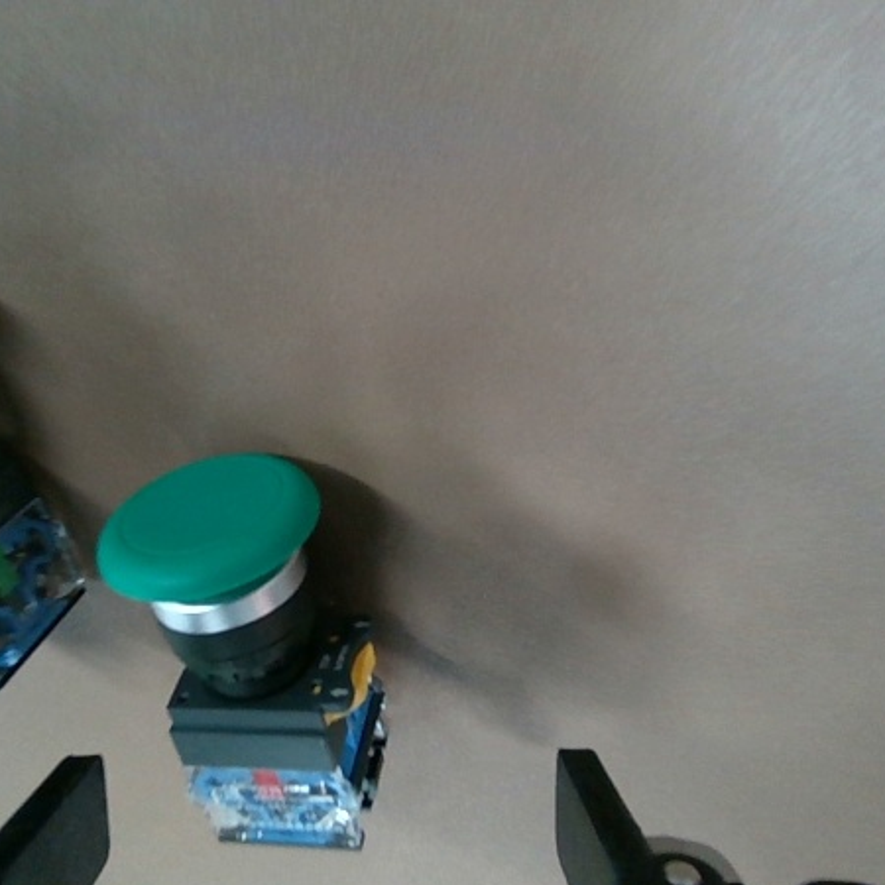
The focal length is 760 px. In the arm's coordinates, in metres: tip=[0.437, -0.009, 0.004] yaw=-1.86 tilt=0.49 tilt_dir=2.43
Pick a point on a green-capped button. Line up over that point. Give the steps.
Green-capped button: at (223, 522)
Where the gripper would land: (336, 768)
Error right in the image ≈ -0.015 m
Error up in the image ≈ 0.065 m
Image right, in the arm's axes = (cos(yaw), sin(yaw)) = (cos(-1.86), sin(-1.86)) = (-0.285, -0.958)
Image up, in the arm's axes = (-sin(yaw), cos(yaw)) = (0.958, -0.285)
Move = error right × image right + error up × image up = -0.015 × (-0.285, -0.958) + 0.065 × (0.958, -0.285) = (0.067, -0.004) m
Target = tip + move = (0.437, -0.009) + (0.067, -0.004) = (0.504, -0.013) m
Distance to move = √(0.067² + (-0.004)²) = 0.067 m
Already lined up (within 0.02 m)? 0.067 ≥ 0.02, so no
